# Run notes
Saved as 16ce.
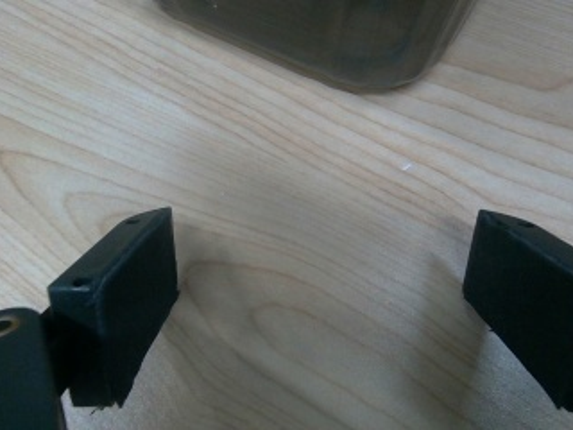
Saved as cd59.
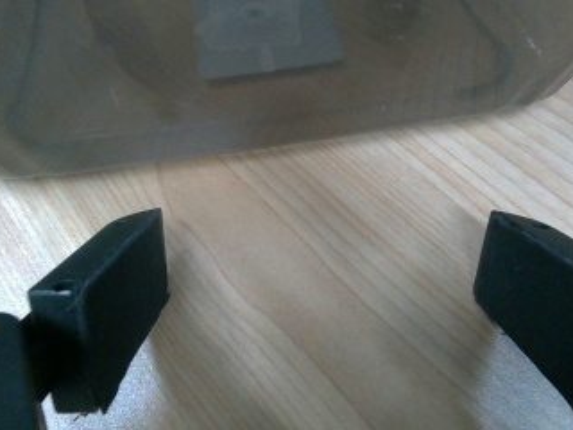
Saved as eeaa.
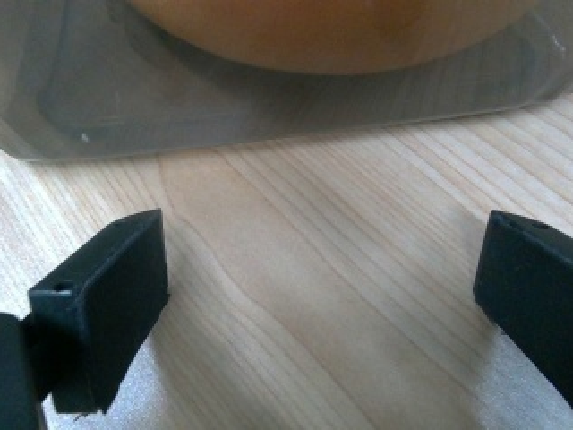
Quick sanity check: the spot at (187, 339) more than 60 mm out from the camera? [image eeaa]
yes

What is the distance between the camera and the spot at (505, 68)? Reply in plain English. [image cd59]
105 mm from the camera.

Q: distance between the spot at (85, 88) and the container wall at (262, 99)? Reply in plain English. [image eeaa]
Best guess: 43 mm.

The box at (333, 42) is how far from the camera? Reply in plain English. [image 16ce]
About 132 mm.

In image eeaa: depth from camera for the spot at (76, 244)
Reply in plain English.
It's about 107 mm away.

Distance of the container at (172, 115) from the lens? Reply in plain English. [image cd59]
Around 90 mm.

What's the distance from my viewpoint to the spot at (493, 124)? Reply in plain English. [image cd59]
Approximately 127 mm.

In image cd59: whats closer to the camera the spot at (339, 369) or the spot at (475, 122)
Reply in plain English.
It's the spot at (339, 369).

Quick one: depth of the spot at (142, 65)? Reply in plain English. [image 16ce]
That's 142 mm.

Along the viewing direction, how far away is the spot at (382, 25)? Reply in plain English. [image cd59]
87 mm or so.

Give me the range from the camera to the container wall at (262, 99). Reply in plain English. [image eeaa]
104 mm or so.

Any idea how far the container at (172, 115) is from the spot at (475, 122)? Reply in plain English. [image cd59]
Around 96 mm.

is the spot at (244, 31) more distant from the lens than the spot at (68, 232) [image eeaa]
no

